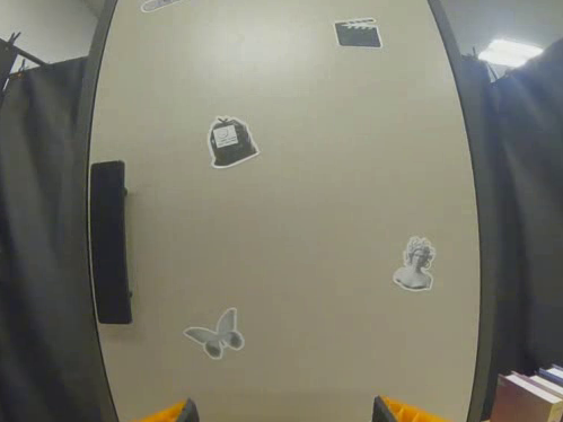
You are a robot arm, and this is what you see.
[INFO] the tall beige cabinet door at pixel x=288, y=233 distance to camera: 11.6 inches
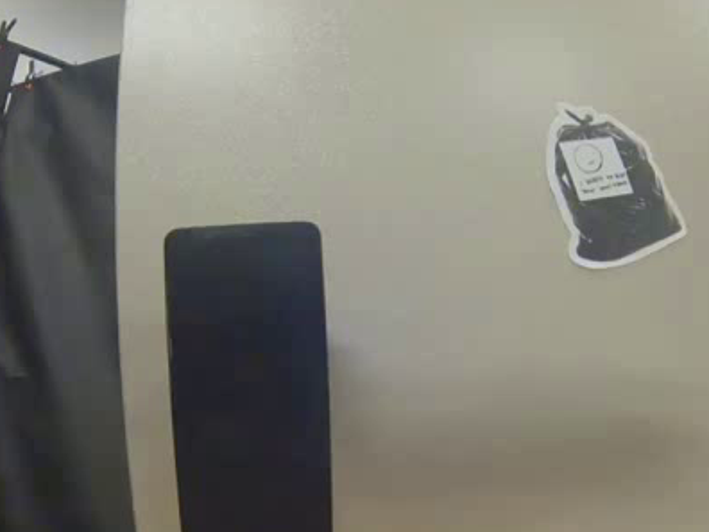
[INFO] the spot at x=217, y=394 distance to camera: 4.6 inches
